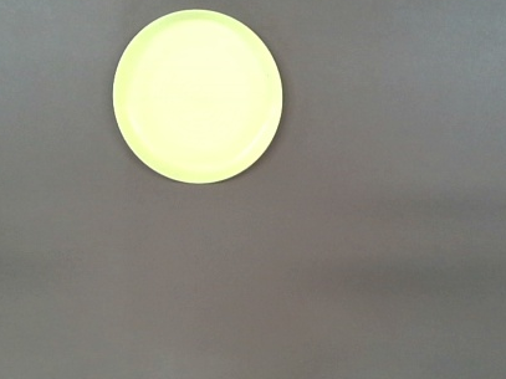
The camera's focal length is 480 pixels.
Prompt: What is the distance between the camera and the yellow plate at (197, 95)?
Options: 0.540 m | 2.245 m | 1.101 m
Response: 0.540 m

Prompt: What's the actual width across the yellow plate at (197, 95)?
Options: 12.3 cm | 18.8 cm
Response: 18.8 cm

